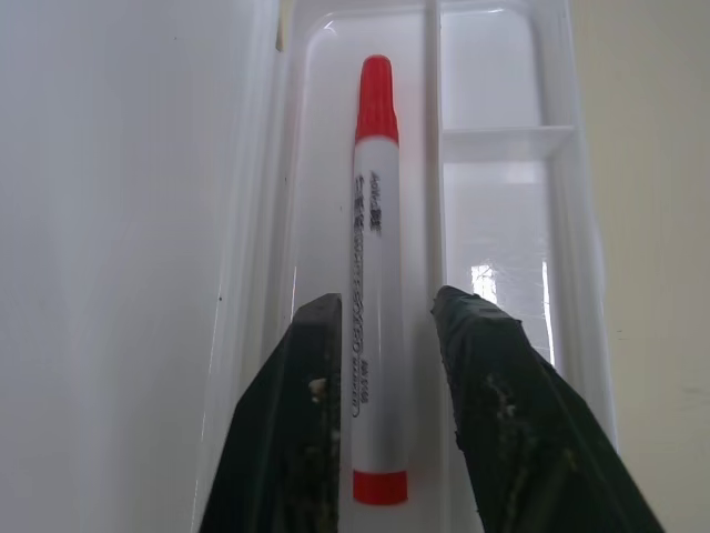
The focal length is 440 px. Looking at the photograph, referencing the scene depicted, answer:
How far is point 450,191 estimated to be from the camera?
13.3 centimetres

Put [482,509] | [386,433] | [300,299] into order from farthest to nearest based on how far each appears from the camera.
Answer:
1. [300,299]
2. [386,433]
3. [482,509]

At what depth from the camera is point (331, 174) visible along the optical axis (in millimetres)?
139

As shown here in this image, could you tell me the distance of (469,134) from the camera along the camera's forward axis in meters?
0.135

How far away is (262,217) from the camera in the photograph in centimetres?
13.8

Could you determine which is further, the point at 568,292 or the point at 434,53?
the point at 434,53

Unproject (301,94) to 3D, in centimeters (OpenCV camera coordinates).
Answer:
(-1.8, -5.9, 14.8)

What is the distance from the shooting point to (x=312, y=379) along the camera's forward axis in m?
0.068

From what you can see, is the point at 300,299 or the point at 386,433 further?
the point at 300,299

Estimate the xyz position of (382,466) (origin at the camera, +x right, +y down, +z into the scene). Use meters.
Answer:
(0.007, 0.049, 0.107)

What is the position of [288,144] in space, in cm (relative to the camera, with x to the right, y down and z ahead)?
(-2.2, -4.1, 14.4)

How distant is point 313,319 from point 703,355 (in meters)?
0.105

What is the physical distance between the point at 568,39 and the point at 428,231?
77mm

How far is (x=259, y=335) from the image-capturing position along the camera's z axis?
4.96 inches

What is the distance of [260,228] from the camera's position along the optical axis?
0.450 ft

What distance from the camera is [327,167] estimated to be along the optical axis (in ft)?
0.459

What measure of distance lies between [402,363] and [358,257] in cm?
3.1

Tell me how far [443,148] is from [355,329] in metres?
0.063

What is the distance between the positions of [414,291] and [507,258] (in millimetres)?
29

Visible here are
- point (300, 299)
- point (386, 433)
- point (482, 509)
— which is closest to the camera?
point (482, 509)

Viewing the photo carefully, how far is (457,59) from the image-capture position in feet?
0.473

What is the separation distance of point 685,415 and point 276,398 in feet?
0.357
